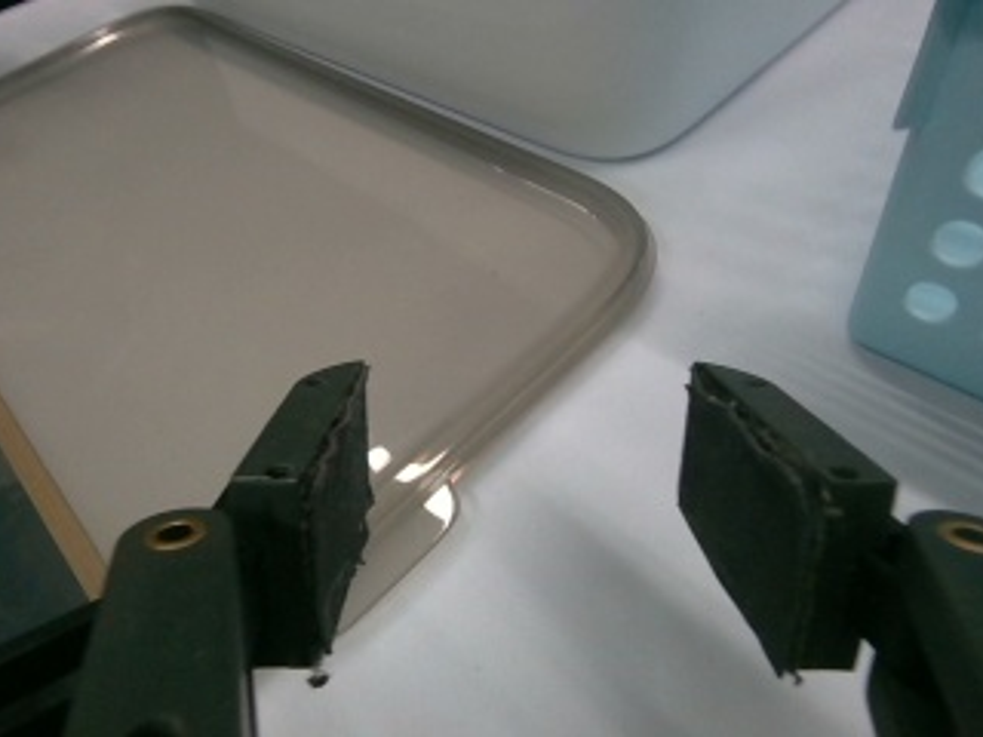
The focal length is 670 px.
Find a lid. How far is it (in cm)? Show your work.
Position in the image: (201, 259)
Edges: (7, 444), (513, 147)
Span in the image = sqrt((513 - 7)^2 + (444 - 147)^2) = 587 px
Real span ≈ 17.0 cm
Distance from the camera = focal length * real span / span in the image = 670 * 17.0 / 587 = 19.4 cm
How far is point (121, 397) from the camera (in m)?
0.180
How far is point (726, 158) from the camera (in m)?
0.206
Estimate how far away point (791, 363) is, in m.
0.155
